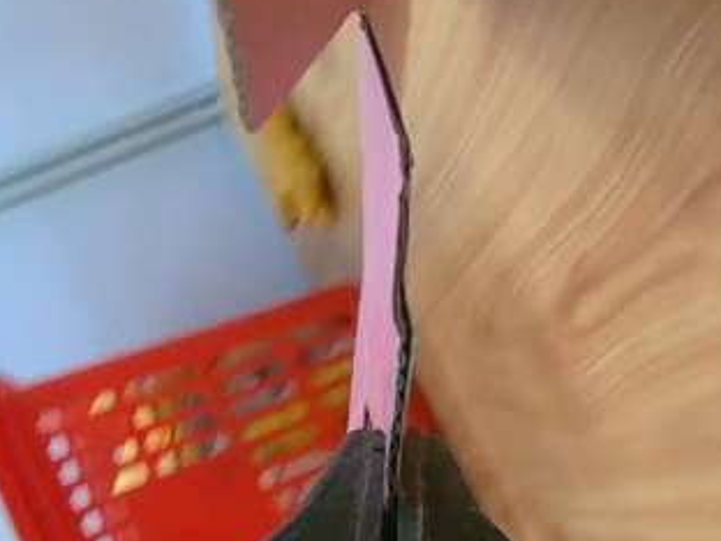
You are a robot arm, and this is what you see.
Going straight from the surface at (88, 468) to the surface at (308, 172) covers 8.4 in.
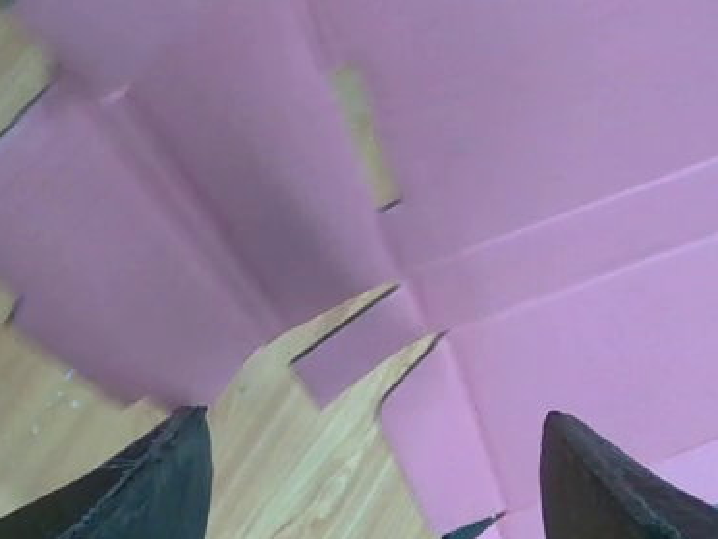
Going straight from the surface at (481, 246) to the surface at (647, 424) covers 3.0 in.
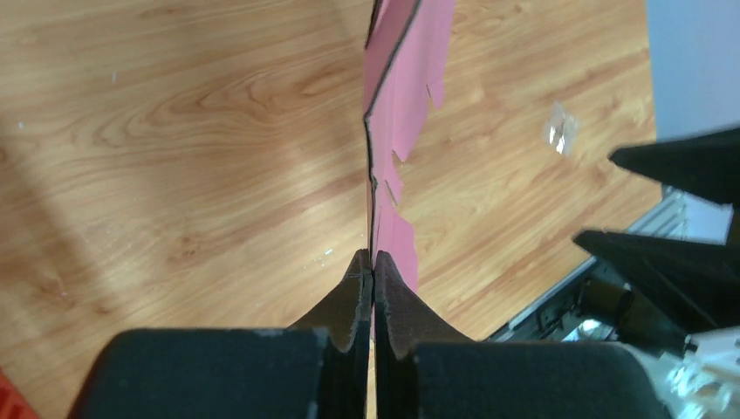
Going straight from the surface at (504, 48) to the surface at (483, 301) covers 12.0 in.
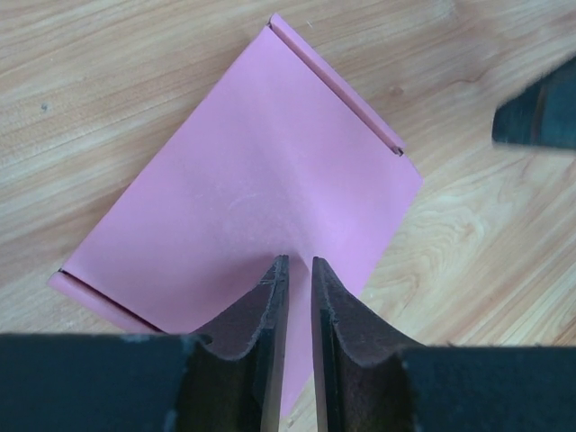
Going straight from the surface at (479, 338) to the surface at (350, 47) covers 7.1 in.
